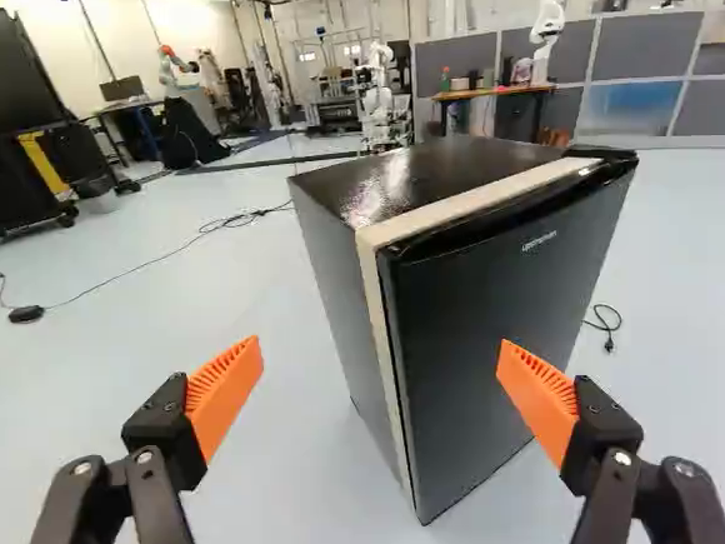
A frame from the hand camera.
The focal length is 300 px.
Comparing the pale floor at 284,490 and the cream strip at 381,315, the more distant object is the pale floor.
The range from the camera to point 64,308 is 200.1 cm.
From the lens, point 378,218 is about 39.8 cm away.
